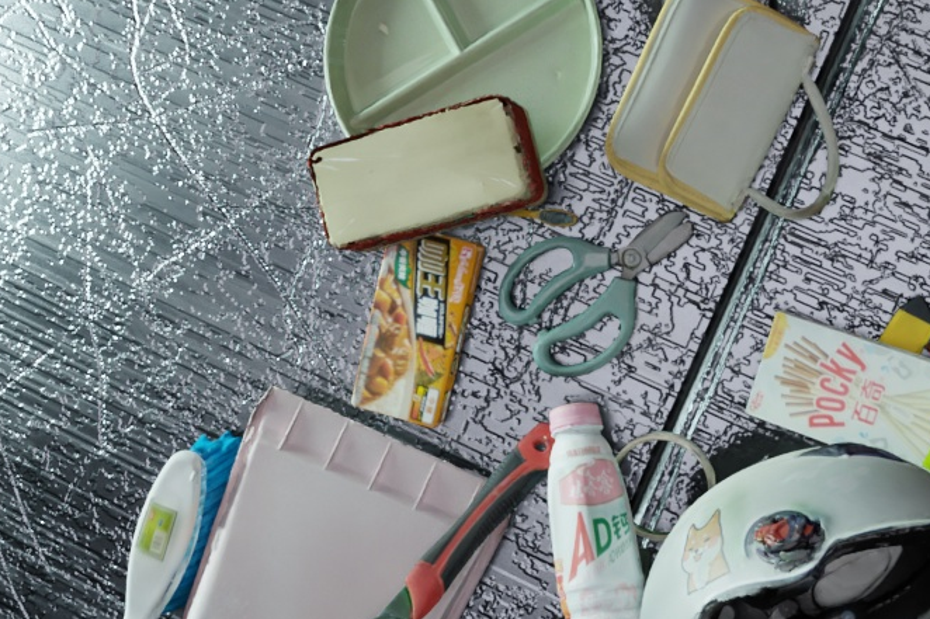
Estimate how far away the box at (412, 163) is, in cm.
98.6
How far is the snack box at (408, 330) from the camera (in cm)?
104.7
